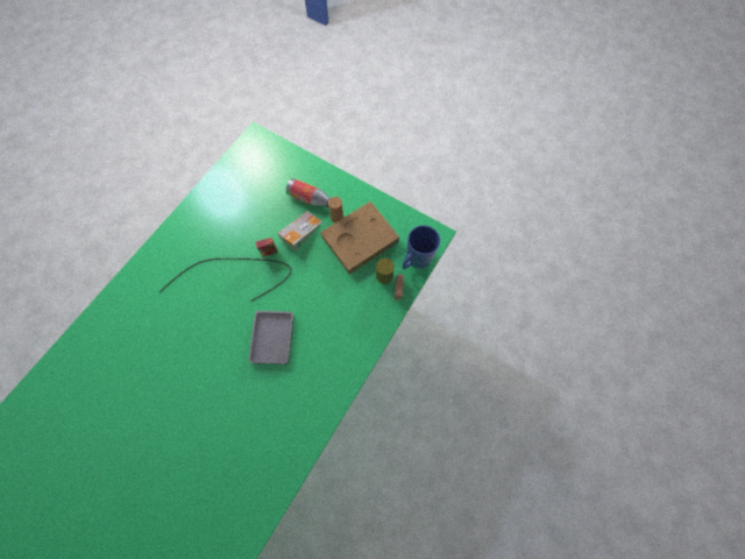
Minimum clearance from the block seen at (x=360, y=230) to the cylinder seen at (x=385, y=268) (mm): 37
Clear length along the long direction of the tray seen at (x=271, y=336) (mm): 128
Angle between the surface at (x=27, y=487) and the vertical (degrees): 90
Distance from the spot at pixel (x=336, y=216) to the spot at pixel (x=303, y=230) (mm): 106
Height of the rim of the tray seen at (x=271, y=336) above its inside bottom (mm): 15
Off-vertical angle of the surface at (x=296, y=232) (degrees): 69
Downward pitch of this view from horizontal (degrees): 70
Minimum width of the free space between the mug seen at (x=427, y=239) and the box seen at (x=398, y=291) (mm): 15
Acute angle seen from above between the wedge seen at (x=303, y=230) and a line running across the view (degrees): 53
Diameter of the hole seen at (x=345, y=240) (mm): 49
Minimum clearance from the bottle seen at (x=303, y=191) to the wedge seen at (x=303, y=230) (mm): 23
